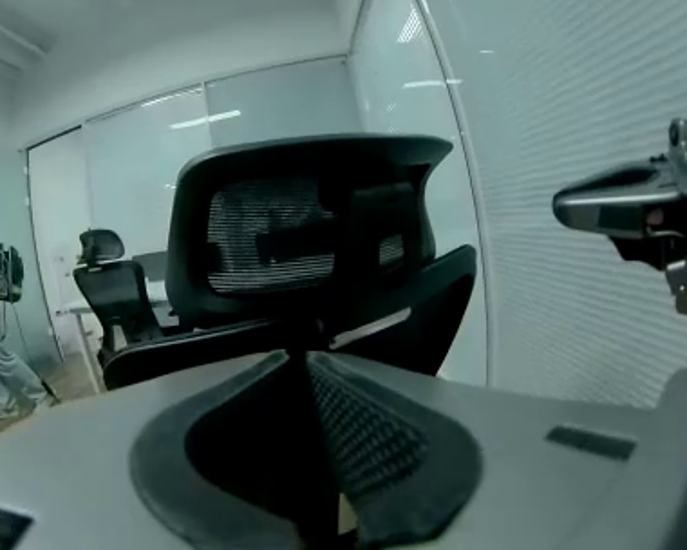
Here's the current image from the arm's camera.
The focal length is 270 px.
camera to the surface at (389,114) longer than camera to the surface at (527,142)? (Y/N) Y.
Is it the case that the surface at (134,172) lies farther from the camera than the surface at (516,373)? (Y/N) Y.
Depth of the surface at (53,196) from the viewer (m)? 1.80 m.
